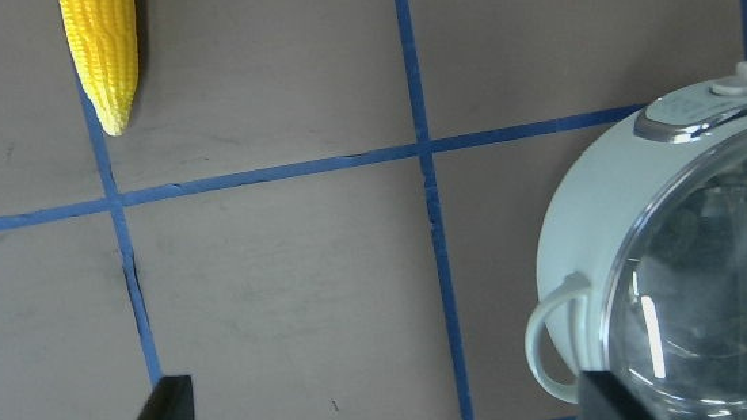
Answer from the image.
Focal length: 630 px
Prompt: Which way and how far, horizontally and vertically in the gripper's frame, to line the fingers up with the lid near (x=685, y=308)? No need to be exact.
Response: right by 23 cm / down by 7 cm

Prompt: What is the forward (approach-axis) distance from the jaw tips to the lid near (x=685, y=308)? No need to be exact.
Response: 27 cm

